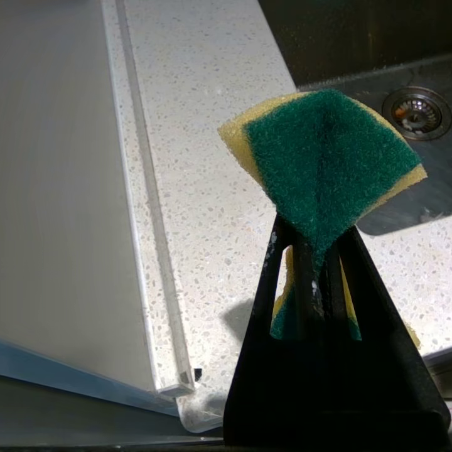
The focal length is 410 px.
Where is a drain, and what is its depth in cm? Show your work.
Pixel: (416, 112)
Edge pixels: (397, 90), (440, 135)
Apparent size = sqrt((440 - 397)^2 + (135 - 90)^2) = 62 px
Actual size: about 11.2 cm
Distance = focal length * actual size / apparent size = 410 * 11.2 / 62 = 74.1 cm
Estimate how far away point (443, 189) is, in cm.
62.4
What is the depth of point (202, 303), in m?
0.31
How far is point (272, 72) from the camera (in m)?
0.43
